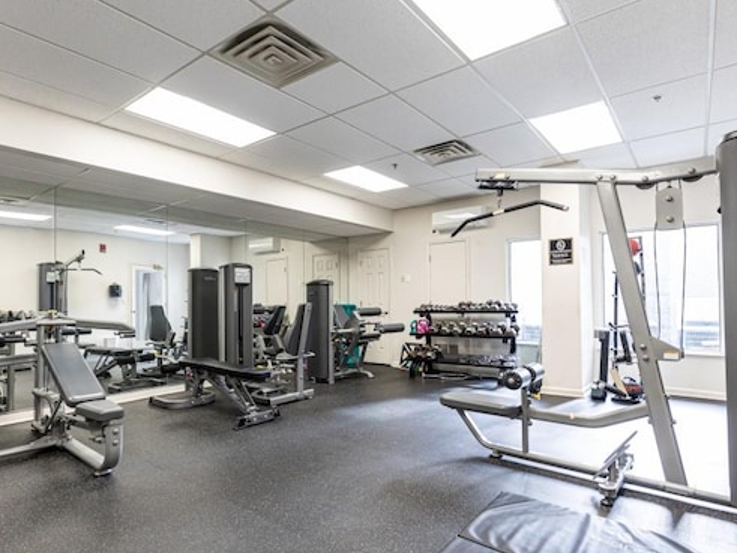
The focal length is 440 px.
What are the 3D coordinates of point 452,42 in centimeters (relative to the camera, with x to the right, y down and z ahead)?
(54, -153, 303)

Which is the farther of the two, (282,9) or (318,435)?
(318,435)

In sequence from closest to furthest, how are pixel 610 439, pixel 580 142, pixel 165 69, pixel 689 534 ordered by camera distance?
pixel 689 534 < pixel 165 69 < pixel 610 439 < pixel 580 142

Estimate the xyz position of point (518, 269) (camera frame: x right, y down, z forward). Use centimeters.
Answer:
(228, -9, 702)

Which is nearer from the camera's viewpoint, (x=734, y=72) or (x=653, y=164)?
(x=734, y=72)

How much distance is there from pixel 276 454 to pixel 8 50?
11.1ft

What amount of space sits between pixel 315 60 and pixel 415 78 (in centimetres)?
78

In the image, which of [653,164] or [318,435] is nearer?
[318,435]

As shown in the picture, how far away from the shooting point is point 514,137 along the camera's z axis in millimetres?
4747

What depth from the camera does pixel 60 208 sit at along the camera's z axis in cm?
510

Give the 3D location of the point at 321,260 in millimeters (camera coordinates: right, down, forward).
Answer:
(-960, -306, 8892)

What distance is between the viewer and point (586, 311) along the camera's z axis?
5750mm

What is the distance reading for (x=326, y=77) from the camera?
133 inches

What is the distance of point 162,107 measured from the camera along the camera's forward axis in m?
3.81

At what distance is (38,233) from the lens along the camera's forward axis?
201 inches

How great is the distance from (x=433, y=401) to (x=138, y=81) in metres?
4.33

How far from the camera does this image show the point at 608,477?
109 inches

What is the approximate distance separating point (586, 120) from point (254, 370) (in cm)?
395

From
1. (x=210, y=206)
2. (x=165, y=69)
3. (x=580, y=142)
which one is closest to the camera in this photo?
(x=165, y=69)

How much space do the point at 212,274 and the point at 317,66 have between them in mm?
3056

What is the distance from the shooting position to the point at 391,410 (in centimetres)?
479

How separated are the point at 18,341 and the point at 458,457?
3.68 metres

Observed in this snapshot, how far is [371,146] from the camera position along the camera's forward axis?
16.1 feet
